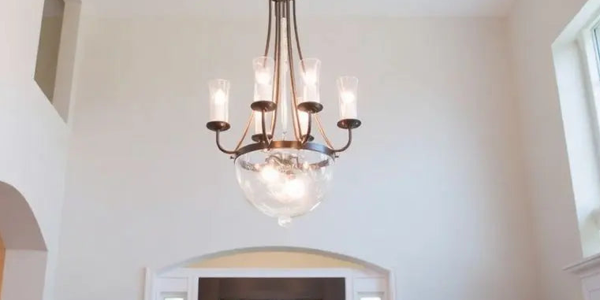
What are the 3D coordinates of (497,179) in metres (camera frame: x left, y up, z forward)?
(-1.54, -0.23, 5.49)

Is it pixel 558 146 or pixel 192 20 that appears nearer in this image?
pixel 558 146

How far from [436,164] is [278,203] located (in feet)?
9.61

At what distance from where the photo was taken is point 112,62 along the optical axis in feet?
18.8

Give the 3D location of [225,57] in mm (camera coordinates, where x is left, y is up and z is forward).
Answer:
(617, 774, 5765)

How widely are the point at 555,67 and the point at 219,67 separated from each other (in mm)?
2582

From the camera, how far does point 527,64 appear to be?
5506mm

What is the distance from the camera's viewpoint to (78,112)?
5.56 m

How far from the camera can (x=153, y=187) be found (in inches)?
212

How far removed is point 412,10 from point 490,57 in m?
0.76

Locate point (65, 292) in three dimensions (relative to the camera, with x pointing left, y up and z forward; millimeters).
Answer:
(1737, -1055, 5081)

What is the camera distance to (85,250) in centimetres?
519

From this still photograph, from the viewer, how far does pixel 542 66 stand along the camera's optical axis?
522cm

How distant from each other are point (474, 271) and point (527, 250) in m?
0.44

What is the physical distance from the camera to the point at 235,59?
576cm

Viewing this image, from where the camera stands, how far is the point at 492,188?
5466mm

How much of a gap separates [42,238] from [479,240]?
3.20 m

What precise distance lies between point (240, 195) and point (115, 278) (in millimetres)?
1119

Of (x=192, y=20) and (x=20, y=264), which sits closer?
(x=20, y=264)

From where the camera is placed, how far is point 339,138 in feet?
18.1
